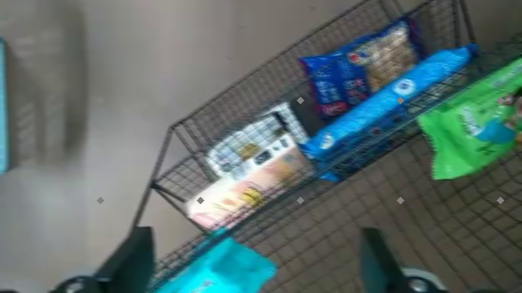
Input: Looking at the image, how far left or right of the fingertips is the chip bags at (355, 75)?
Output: 12.6 centimeters right
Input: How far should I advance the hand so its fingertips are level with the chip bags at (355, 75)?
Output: 39.8 centimeters
